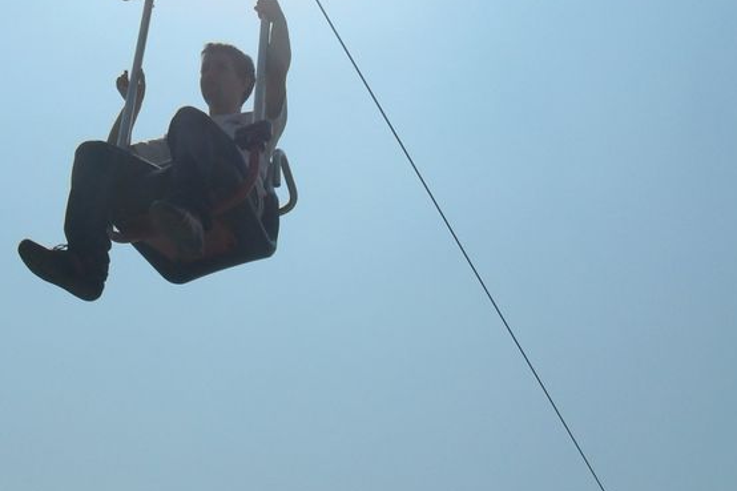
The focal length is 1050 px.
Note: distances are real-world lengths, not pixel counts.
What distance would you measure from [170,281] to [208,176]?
766 mm

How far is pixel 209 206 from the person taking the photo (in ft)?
12.2

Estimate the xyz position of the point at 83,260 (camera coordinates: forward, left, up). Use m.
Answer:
(3.87, 1.07, -0.06)

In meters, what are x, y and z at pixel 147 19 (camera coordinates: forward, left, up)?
(4.55, 0.98, 1.00)

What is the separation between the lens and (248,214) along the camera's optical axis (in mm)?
3831

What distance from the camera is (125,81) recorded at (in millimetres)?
4545

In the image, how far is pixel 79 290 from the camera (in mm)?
3933

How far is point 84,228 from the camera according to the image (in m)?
3.86

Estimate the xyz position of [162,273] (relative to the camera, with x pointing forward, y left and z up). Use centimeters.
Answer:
(427, 84, -12)

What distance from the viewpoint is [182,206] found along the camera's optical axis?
359 cm

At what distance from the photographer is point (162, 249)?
4106 millimetres

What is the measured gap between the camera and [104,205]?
386cm

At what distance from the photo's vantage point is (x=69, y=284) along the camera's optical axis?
3.90 meters
